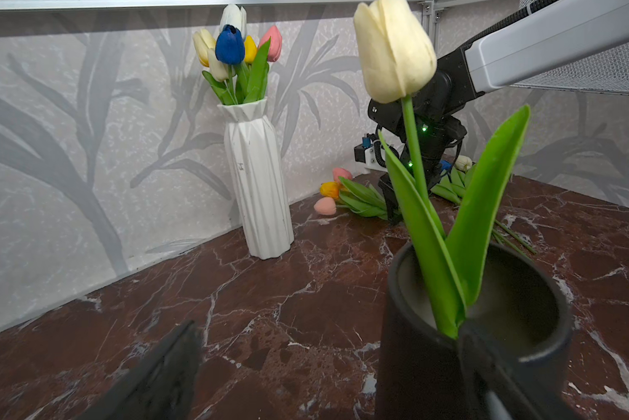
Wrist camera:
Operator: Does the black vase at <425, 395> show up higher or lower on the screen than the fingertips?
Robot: lower
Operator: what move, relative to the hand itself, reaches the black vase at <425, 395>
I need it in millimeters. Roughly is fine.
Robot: right: 40 millimetres / down: 42 millimetres / forward: 5 millimetres
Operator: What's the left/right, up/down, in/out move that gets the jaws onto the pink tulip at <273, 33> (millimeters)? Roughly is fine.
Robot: left: 75 millimetres / up: 74 millimetres / forward: 390 millimetres
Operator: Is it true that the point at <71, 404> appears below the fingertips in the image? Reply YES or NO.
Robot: YES
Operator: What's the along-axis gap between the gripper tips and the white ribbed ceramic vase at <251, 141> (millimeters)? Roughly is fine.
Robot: 319 millimetres
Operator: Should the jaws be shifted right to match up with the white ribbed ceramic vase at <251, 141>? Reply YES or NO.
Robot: NO
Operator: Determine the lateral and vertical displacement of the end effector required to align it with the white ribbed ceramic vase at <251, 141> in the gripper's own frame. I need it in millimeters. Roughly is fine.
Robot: left: 107 millimetres / down: 53 millimetres
